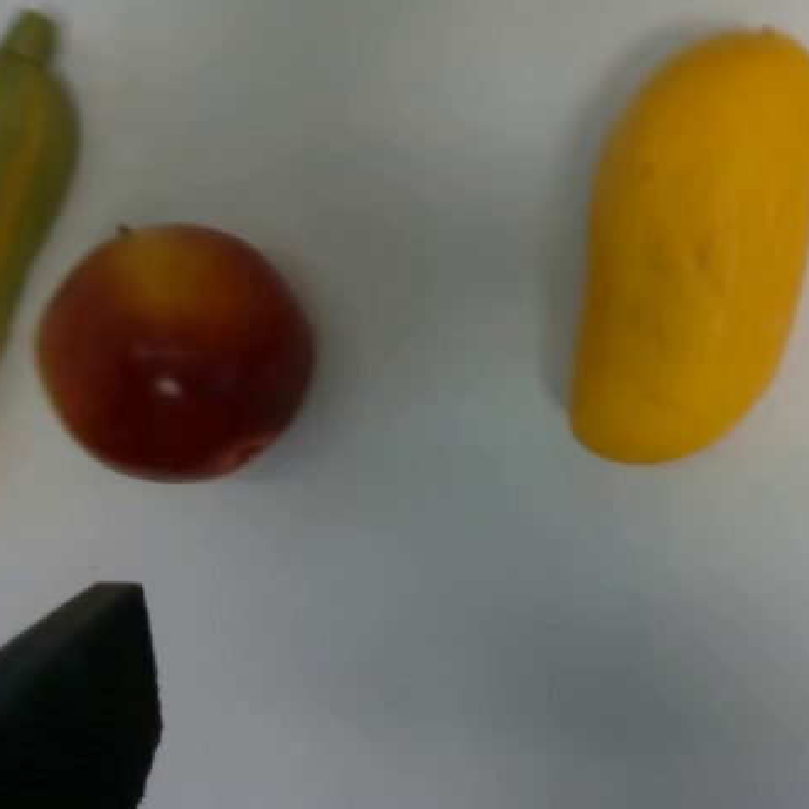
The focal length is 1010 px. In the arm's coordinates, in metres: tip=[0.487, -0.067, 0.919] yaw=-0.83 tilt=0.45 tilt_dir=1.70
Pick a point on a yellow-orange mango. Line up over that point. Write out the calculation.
Yellow-orange mango: at (700, 245)
Going straight down, the gripper lands at: (775, 427)
Gap right in the picture ≈ -0.014 m
Gap up in the picture ≈ 0.052 m
Picture right, in the arm's axes = (cos(yaw), sin(yaw)) = (cos(-0.83), sin(-0.83)) = (0.675, -0.738)
Picture up, in the arm's axes = (-sin(yaw), cos(yaw)) = (0.738, 0.675)
Move = gap right × picture right + gap up × picture up = -0.014 × (0.675, -0.738) + 0.052 × (0.738, 0.675) = (0.029, 0.045) m
New position = tip + move = (0.487, -0.067) + (0.029, 0.045) = (0.516, -0.022) m
Length of the move = √(0.029² + 0.045²) = 0.054 m
Already lined up (within 0.02 m)? 0.054 ≥ 0.02, so no
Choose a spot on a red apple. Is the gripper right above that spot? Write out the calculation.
Red apple: at (177, 351)
Going straight down, the gripper lands at: (775, 427)
Gap right in the picture ≈ -0.141 m
Gap up in the picture ≈ 0.026 m
Picture right, in the arm's axes = (cos(yaw), sin(yaw)) = (cos(-0.83), sin(-0.83)) = (0.675, -0.738)
Picture up, in the arm's axes = (-sin(yaw), cos(yaw)) = (0.738, 0.675)
Move = gap right × picture right + gap up × picture up = -0.141 × (0.675, -0.738) + 0.026 × (0.738, 0.675) = (-0.076, 0.122) m
New position = tip + move = (0.487, -0.067) + (-0.076, 0.122) = (0.411, 0.055) m
Length of the move = √((-0.076)² + 0.122²) = 0.144 m
Lined up (within 0.02 m)? 0.144 ≥ 0.02, so no
